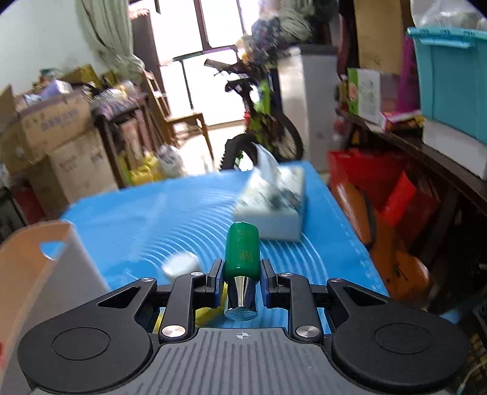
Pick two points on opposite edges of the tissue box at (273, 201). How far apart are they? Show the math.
True size ≈ 8.8 cm
Edges: (238, 199), (304, 204)
Size in pixels = sqrt((304 - 238)^2 + (204 - 199)^2) = 66 px
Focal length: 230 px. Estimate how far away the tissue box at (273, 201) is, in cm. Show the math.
Distance from the camera = focal length * true size / size in pixels = 230 * 8.8 / 66 = 30.7 cm
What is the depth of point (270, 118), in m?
0.91
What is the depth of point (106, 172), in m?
1.03
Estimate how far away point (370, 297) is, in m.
0.07
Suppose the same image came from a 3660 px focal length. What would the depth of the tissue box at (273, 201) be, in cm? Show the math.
Distance from the camera = focal length * true size / size in pixels = 3660 * 8.8 / 66 = 488.0 cm
